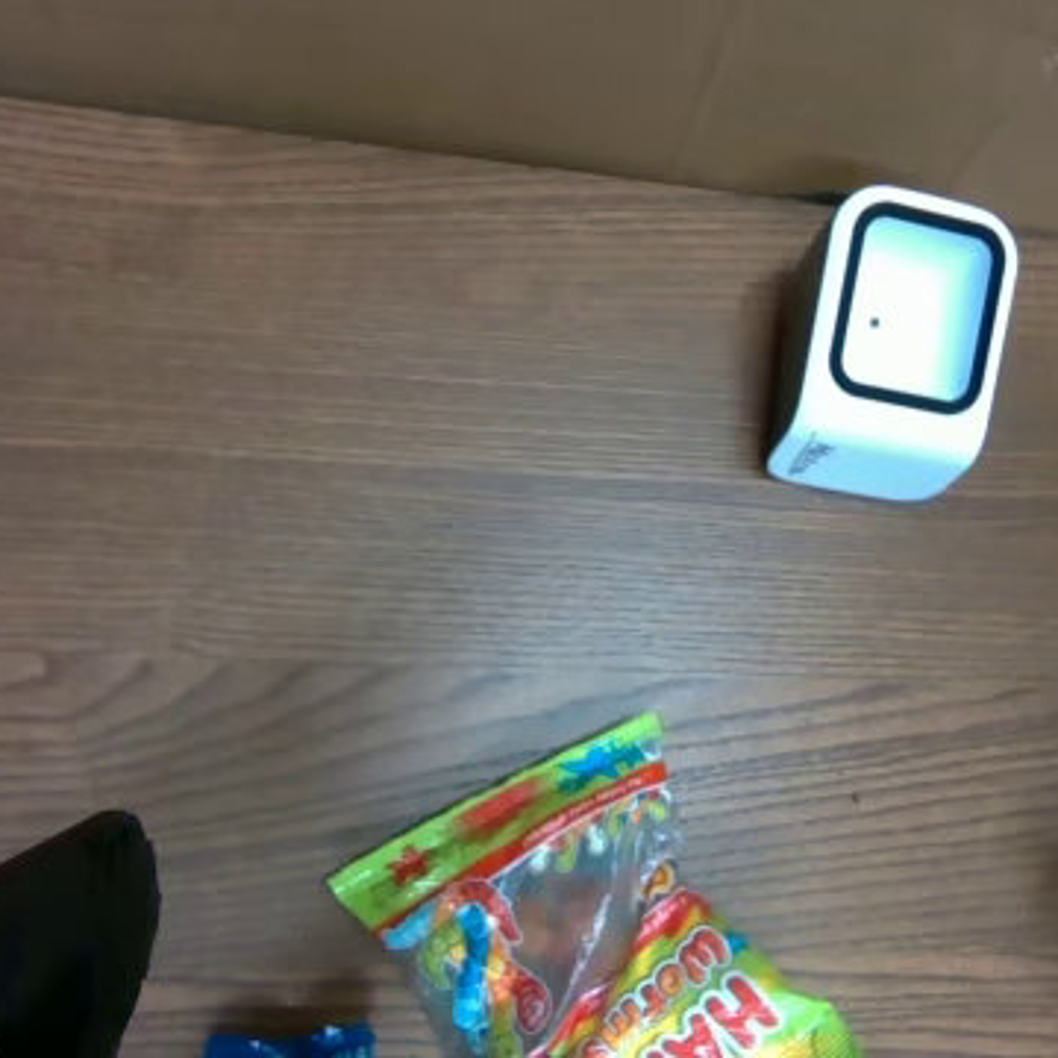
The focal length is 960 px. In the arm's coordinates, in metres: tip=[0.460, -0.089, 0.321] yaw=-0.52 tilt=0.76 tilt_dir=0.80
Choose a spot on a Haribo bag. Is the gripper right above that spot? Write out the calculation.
Haribo bag: at (577, 959)
Going straight down, the gripper lands at: (463, 813)
Error right in the image: about 0.045 m
Error up in the image: about -0.052 m
Image right, in the arm's axes = (cos(yaw), sin(yaw)) = (cos(-0.52), sin(-0.52)) = (0.868, -0.497)
Image up, in the arm's axes = (-sin(yaw), cos(yaw)) = (0.497, 0.868)
Move = error right * image right + error up * image up = 0.045 * (0.868, -0.497) + (-0.052) * (0.497, 0.868) = (0.013, -0.068) m
Target = tip + move = (0.460, -0.089) + (0.013, -0.068) = (0.473, -0.157) m
Distance to move = sqrt(0.013^2 + (-0.068)^2) = 0.069 m
Lined up (within 0.02 m)? 0.069 >= 0.02, so no
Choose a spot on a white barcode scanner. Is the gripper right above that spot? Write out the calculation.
White barcode scanner: at (912, 263)
Going straight down, the gripper lands at: (463, 813)
Error right in the image: about 0.177 m
Error up in the image: about 0.233 m
Image right, in the arm's axes = (cos(yaw), sin(yaw)) = (cos(-0.52), sin(-0.52)) = (0.868, -0.497)
Image up, in the arm's axes = (-sin(yaw), cos(yaw)) = (0.497, 0.868)
Move = error right * image right + error up * image up = 0.177 * (0.868, -0.497) + 0.233 * (0.497, 0.868) = (0.269, 0.114) m
Target = tip + move = (0.460, -0.089) + (0.269, 0.114) = (0.729, 0.025) m
Distance to move = sqrt(0.269^2 + 0.114^2) = 0.292 m
Lined up (within 0.02 m)? 0.292 >= 0.02, so no
